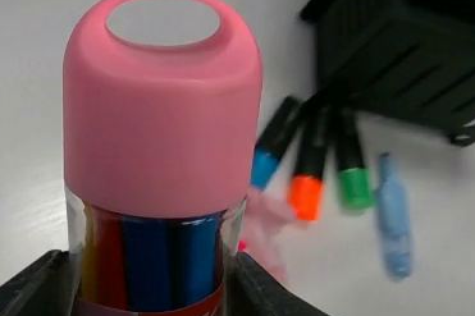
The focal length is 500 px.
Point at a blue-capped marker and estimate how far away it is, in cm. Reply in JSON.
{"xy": [392, 202], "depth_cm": 44.5}
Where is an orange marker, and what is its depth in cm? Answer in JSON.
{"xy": [310, 166], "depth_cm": 42.3}
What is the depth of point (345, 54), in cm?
40.6
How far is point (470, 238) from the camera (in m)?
0.470
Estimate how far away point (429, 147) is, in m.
0.489
